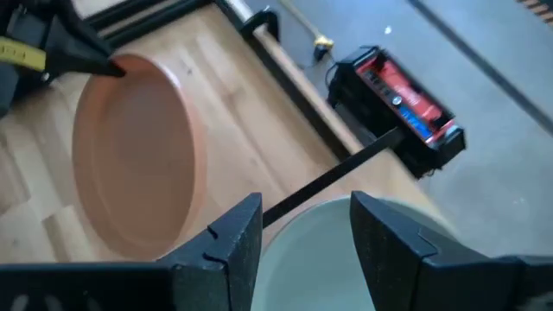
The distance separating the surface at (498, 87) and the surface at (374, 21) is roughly 0.79 m.
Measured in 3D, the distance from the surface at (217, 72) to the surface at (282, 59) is 0.11 m.
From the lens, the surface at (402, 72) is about 1.01 m away.
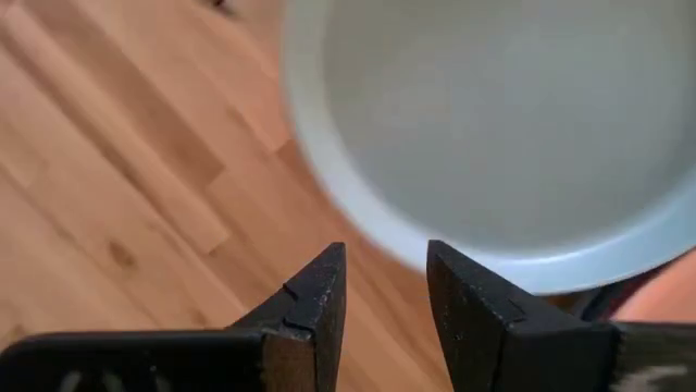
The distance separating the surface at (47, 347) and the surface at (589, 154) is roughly 0.20 m.
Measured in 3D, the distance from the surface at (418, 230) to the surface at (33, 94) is 0.39 m.
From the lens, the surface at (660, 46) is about 0.15 m away.
